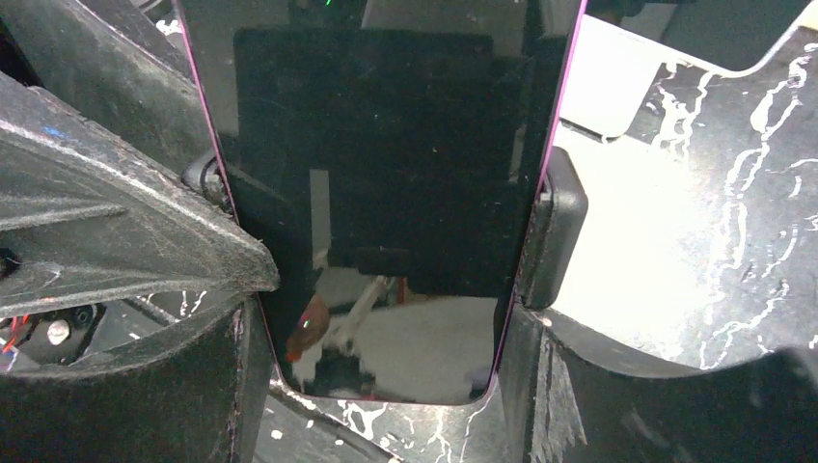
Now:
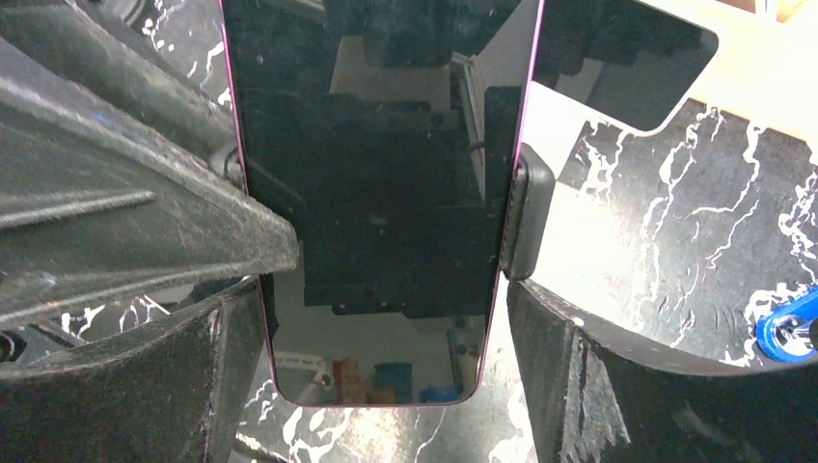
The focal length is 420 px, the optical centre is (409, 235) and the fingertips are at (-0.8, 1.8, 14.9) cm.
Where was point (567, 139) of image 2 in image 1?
[638, 86]
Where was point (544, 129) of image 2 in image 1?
[610, 77]
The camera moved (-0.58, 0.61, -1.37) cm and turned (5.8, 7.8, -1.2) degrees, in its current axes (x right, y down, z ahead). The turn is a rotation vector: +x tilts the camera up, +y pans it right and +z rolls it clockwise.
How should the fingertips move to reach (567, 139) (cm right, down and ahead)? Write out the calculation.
Same point in image 1: (638, 86)
Lens distortion: small
With the camera's turn undone = (638, 86) rotated by (-5.8, -7.8, 1.2) degrees = (566, 144)
Disparity in y = 144 − 139 = 5 px, too small to triangulate
Depth by eye ≈ 34.6 cm
Right of the camera = (x − centre x) × depth ÷ focal length = (567 − 409) × 34.6 ÷ 420 = 13.0 cm
Down from the camera = (y − centre y) × depth ÷ focal length = (139 − 235) × 34.6 ÷ 420 = -7.9 cm
From the fingertips = (right, down, depth) − fingertips = (13.0, -7.9, 34.6) − (-0.8, 1.8, 14.9) = (13.8, -9.7, 19.7) cm
Is that point where the fingertips would close? no
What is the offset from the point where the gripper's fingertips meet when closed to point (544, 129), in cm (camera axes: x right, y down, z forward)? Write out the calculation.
Same point in image 1: (610, 77)
Lens distortion: small
With the camera's turn undone = (610, 77) rotated by (-5.8, -7.8, 1.2) degrees = (541, 134)
Disparity in y = 134 − 129 = 5 px, too small to triangulate
Depth by eye ≈ 34.9 cm
Right of the camera = (x − centre x) × depth ÷ focal length = (544 − 409) × 34.9 ÷ 420 = 11.2 cm
Down from the camera = (y − centre y) × depth ÷ focal length = (129 − 235) × 34.9 ÷ 420 = -8.8 cm
From the fingertips = (right, down, depth) − fingertips = (11.2, -8.8, 34.9) − (-0.8, 1.8, 14.9) = (12.0, -10.6, 20.0) cm
Is that point where the fingertips would close? no
